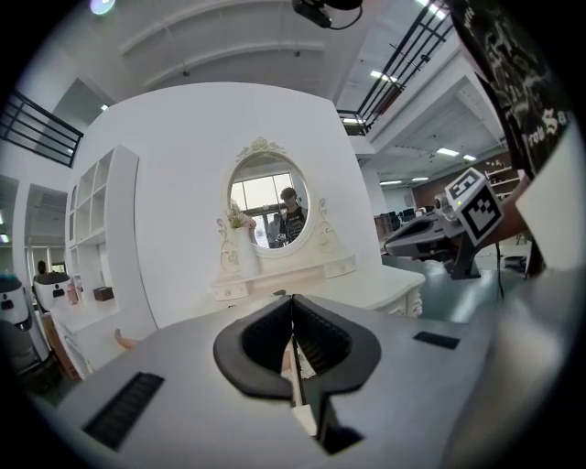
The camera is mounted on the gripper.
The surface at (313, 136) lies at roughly thirty-two inches from the camera.
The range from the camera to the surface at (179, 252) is twenty-eight inches.
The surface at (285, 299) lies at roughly four inches from the camera.
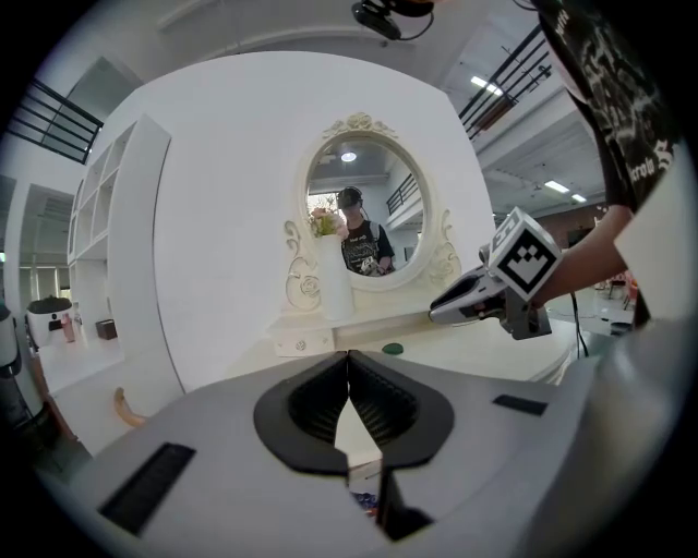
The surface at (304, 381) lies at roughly three inches from the camera.
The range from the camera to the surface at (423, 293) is twenty-two inches.
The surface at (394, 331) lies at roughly twenty inches from the camera.
